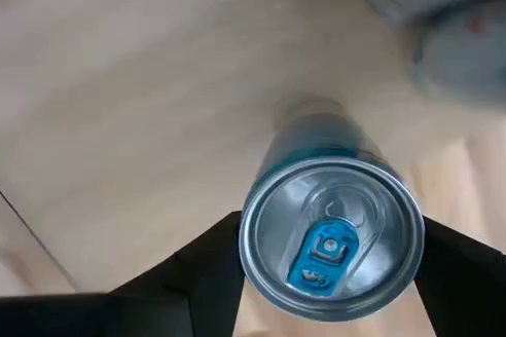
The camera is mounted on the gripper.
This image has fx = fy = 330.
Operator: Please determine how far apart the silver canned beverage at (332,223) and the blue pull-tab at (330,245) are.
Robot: 0.7 centimeters
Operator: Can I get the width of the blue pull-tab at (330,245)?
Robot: 1.4 centimeters
